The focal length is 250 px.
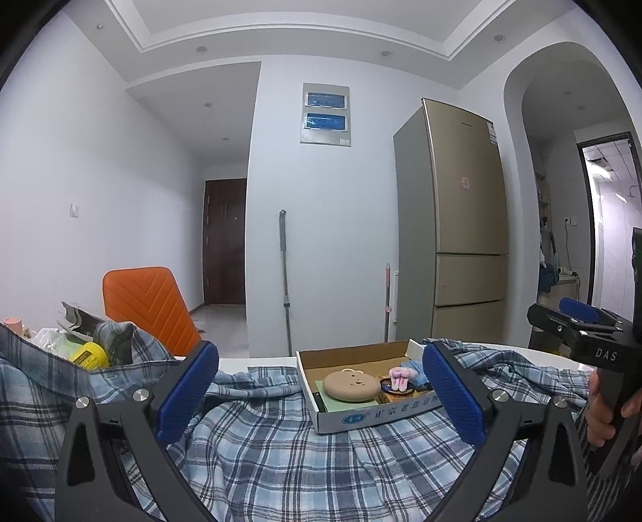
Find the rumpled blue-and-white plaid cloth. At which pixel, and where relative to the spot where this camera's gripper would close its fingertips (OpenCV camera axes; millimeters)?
[281, 453], offset (-45, 174, 92)

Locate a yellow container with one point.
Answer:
(88, 355)

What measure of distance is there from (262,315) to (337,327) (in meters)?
0.47

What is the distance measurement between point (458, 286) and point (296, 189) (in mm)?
1056

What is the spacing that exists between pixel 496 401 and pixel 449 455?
233 millimetres

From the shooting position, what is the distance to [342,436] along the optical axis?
10.29 inches

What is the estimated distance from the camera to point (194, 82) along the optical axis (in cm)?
146.2

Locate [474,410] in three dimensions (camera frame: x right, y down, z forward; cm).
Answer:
(5.4, 4.9, 6.4)

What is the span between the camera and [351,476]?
0.624 ft

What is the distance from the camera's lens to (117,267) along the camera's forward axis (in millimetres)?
1613

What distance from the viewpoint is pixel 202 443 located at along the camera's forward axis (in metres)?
0.20

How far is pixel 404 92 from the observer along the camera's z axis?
1467 mm

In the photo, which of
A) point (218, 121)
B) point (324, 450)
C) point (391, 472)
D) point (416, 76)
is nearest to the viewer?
point (391, 472)

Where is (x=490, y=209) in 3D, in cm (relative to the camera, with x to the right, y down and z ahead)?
(89.4, -32.3, 105.1)

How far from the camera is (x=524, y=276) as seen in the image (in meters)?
1.21

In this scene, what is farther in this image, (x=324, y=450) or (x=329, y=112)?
(x=329, y=112)

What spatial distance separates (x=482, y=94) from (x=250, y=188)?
6.427 feet

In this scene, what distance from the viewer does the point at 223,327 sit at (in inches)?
115.56

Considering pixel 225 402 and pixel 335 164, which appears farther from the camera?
pixel 335 164
